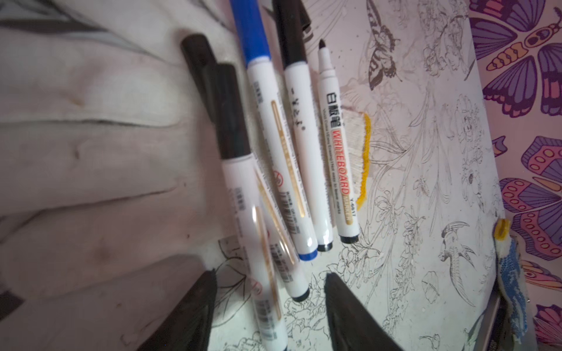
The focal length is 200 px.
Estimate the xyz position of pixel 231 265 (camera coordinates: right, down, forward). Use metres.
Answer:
(-0.022, 0.047, 0.106)

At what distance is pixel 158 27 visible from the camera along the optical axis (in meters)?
0.086

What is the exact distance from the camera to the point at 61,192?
0.224ft

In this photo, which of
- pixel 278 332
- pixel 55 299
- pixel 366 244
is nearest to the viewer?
pixel 55 299

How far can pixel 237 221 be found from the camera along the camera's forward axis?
3.56 inches

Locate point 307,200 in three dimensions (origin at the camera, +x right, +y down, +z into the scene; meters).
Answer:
(0.021, 0.016, 0.119)

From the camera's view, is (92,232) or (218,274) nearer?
(92,232)

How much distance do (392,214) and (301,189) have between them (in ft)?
0.451

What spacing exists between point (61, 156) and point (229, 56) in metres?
0.080

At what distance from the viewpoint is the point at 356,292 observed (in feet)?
0.525

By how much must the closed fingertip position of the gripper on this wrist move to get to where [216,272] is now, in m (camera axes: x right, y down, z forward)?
(-0.028, -0.002, 0.006)

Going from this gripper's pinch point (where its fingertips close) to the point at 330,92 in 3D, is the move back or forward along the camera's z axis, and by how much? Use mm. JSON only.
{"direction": "forward", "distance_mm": 33}

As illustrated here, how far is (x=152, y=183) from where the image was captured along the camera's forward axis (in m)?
0.083

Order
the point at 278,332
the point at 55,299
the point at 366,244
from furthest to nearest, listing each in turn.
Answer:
the point at 366,244
the point at 278,332
the point at 55,299

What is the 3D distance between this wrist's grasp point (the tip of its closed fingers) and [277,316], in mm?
19

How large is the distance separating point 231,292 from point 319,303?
0.227ft

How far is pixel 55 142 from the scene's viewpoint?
6.8 cm

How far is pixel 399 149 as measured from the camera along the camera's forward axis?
0.209 metres

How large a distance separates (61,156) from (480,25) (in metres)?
0.660

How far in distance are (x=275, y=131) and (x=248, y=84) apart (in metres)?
0.029

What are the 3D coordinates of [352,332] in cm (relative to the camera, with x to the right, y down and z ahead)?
(3.0, 5.6, 7.3)

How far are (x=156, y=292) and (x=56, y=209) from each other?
4.8cm

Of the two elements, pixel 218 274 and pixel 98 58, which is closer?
pixel 98 58

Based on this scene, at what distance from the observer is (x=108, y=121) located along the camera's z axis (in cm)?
7.6

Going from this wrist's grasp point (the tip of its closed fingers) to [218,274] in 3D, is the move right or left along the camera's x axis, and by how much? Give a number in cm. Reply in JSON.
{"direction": "left", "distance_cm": 2.8}

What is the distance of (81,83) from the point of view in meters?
0.072

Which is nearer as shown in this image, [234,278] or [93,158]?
[93,158]
